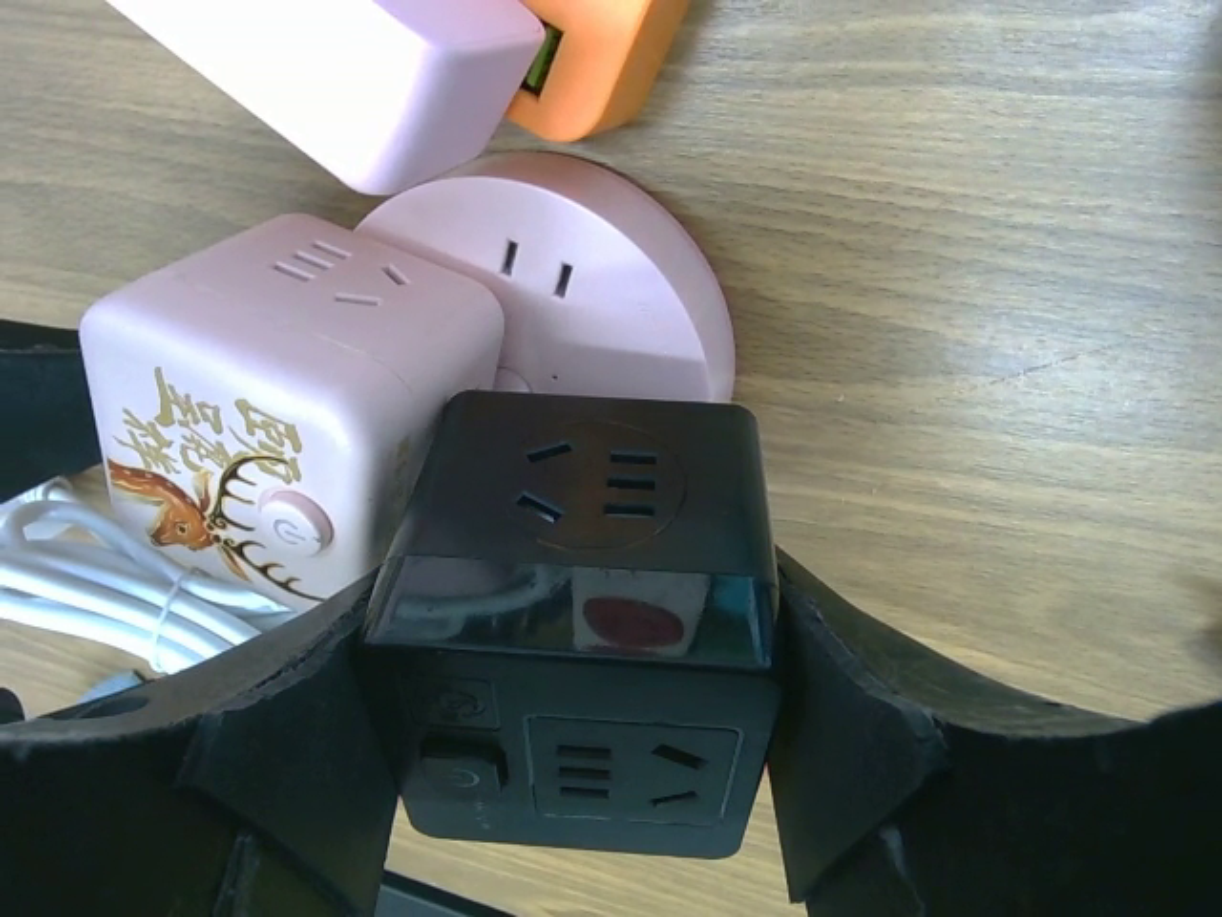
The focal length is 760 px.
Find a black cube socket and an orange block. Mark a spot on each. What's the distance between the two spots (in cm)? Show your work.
Black cube socket: at (575, 602), depth ≈ 10.5 cm
Orange block: at (613, 42), depth ≈ 13.1 cm
Gap in the image plane ≈ 9.3 cm
Depth gap = 13.1 − 10.5 = 2.6 cm
Straight-line distance = √(gap in the image plane² + depth gap²) = √(9.3² + 2.6²) = 9.7 cm
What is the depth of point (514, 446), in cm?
12.9
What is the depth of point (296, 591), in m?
0.144
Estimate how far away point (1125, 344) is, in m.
0.160
